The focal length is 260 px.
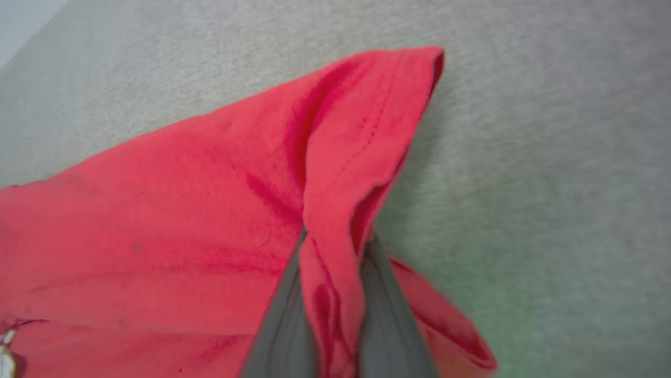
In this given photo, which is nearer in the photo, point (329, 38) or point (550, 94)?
point (550, 94)

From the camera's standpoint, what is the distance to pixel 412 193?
101 millimetres

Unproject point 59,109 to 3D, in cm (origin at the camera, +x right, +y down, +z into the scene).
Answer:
(-22.4, -6.2, 19.7)

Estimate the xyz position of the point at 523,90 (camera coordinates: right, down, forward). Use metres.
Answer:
(0.071, -0.036, 0.094)

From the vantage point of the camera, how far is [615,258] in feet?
0.26

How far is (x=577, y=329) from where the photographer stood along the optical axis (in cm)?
8.0

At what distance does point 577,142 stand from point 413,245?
6.7 cm

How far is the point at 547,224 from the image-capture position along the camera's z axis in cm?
8.6

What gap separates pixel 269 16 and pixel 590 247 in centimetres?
17.3

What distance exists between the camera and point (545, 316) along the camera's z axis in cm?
8.3

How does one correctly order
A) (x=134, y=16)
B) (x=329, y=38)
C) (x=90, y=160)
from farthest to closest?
1. (x=134, y=16)
2. (x=90, y=160)
3. (x=329, y=38)

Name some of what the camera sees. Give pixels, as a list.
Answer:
- red garment (158, 226)

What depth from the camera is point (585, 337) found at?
0.258 ft

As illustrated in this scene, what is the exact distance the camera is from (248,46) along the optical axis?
0.14m

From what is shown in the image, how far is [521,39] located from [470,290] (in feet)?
0.32

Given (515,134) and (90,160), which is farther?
(90,160)

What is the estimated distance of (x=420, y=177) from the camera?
0.329 feet

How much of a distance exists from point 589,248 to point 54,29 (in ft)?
1.56
